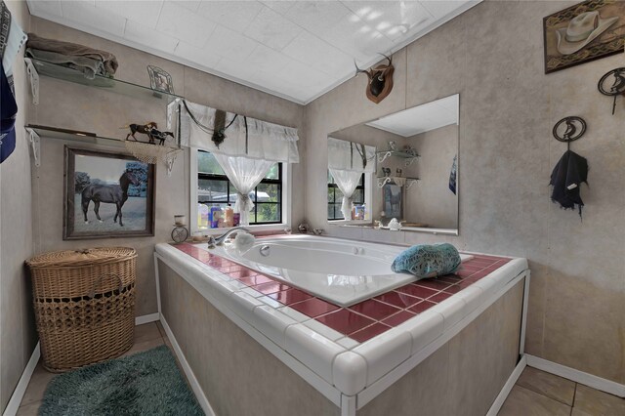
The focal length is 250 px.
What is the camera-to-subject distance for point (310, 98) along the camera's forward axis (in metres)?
3.04

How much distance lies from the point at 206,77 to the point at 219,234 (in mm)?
1516

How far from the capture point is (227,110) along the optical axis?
8.41ft

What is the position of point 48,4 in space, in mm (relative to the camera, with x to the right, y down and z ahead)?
(-1715, -1322, 1650)

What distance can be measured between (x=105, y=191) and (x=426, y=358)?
2.36 metres

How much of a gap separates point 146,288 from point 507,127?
293cm

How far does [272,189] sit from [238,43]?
1.49 metres

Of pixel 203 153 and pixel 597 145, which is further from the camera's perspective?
pixel 203 153

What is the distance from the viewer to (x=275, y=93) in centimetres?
288

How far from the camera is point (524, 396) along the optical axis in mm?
1304

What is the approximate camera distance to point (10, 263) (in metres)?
1.28

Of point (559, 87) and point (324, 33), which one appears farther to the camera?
point (324, 33)

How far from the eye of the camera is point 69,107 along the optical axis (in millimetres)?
1827

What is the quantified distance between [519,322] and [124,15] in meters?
3.22

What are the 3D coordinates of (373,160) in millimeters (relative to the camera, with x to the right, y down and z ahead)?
(586, -454, 2439)

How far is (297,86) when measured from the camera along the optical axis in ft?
9.04

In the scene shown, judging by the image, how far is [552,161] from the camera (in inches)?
56.5

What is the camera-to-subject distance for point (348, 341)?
2.02 ft

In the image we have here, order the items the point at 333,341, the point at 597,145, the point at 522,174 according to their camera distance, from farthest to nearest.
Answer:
the point at 522,174
the point at 597,145
the point at 333,341

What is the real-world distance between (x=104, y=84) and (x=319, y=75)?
179 cm

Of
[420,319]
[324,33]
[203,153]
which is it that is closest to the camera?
[420,319]

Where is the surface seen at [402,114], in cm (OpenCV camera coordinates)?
(76, -78, 213)

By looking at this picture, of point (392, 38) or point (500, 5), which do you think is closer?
point (500, 5)
